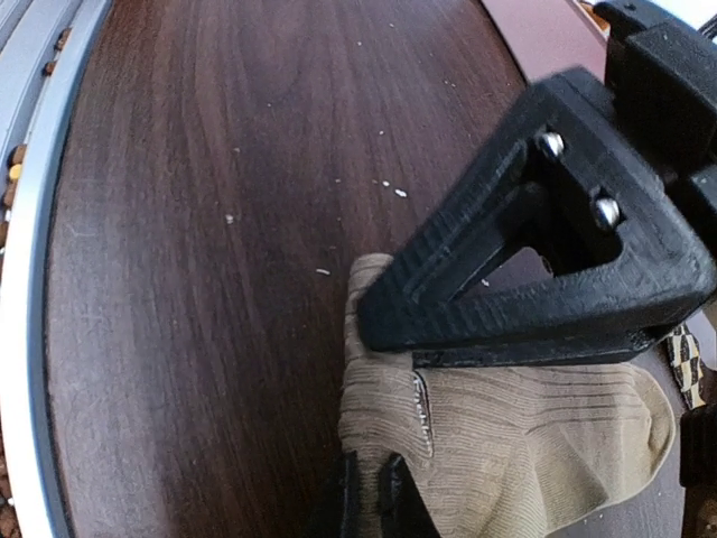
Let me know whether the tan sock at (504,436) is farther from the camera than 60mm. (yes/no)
yes
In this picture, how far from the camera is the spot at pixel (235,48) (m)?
I'd estimate 0.144m.
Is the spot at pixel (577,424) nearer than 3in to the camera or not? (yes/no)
no
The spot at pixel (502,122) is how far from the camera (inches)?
3.3in, roughly.
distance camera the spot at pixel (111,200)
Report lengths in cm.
Close to 9.6cm.
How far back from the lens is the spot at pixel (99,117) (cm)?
The spot at pixel (99,117) sits about 10.3cm away.
